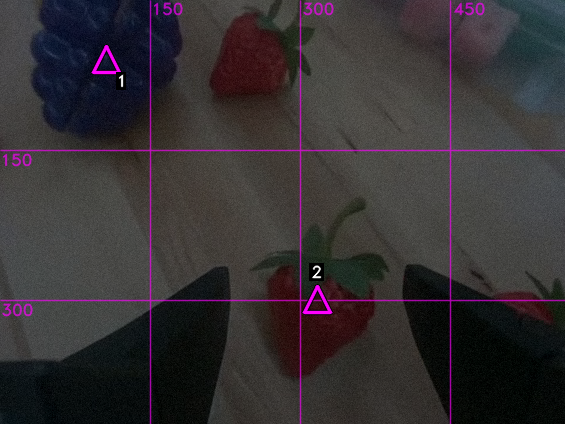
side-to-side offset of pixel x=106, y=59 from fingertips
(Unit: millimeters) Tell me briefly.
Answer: About 70 mm left, I think.
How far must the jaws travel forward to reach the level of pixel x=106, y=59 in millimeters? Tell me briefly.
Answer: Close to 44 mm.
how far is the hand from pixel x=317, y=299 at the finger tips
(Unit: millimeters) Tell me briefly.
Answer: The gap is 7 mm.
